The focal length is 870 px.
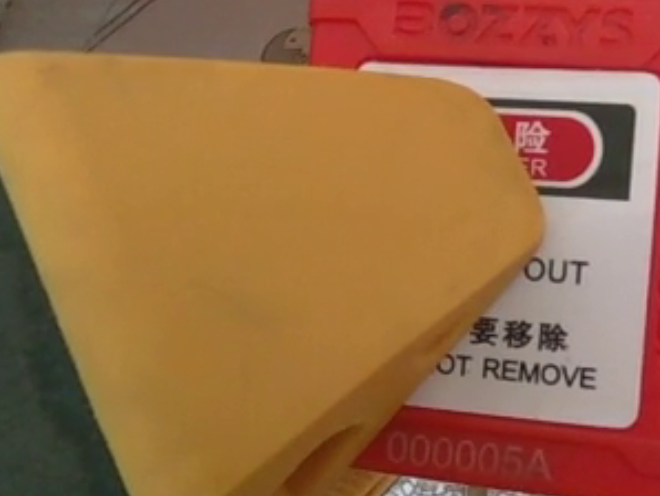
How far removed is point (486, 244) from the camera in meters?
0.07

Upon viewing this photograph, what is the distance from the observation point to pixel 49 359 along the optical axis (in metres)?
0.06

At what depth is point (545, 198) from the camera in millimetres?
73

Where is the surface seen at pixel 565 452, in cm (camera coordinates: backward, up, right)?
(-7.2, -1.8, 2.0)

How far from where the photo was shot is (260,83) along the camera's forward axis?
2.55 inches

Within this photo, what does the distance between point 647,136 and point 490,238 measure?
17mm

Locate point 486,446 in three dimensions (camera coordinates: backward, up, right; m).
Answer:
(-0.074, -0.017, 0.014)

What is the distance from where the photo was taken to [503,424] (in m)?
0.07

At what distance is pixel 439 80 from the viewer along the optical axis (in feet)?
0.23

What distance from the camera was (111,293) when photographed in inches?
2.22

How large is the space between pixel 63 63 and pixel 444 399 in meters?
0.04

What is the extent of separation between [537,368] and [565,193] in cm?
1.5

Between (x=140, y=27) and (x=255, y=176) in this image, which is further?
(x=140, y=27)

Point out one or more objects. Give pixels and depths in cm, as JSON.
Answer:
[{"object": "padlock", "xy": [630, 269], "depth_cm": 7.0}]

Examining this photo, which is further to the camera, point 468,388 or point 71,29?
point 71,29

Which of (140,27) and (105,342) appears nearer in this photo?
(105,342)

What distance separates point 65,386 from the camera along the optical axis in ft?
0.19
